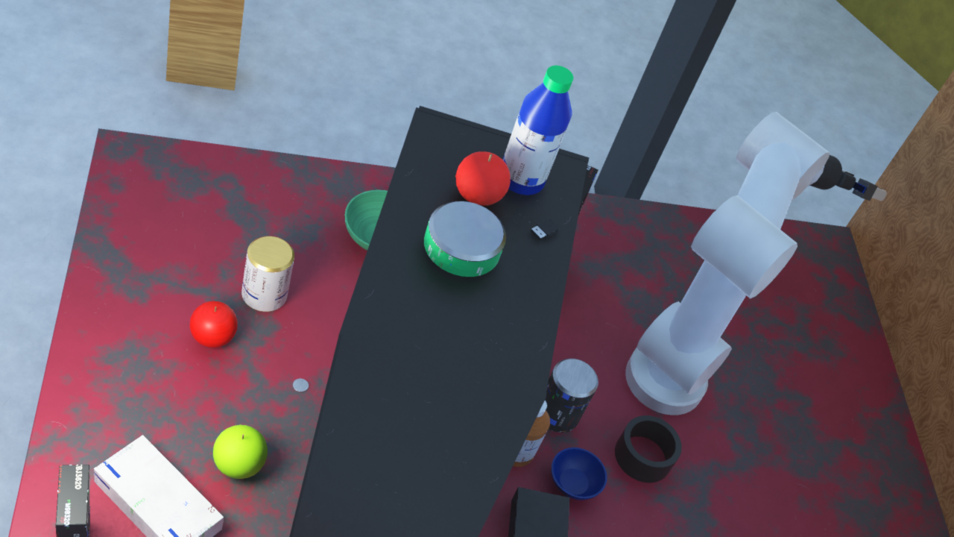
Query: is the bowl @ (578, 473) further away than 0.89 meters from cam
Yes or no?
Result: Yes
Query: is pixel (260, 459) further away than 4 meters from cam
Yes or no?
Result: No
Query: is the can @ (569, 393) further away than 1 meter from cam
Yes or no?
Result: Yes
Query: is pixel (679, 15) further away than 1.9 meters from cam
Yes or no?
Result: Yes
Query: is pixel (914, 306) further away than 5.1 meters from cam
Yes or no?
Result: No
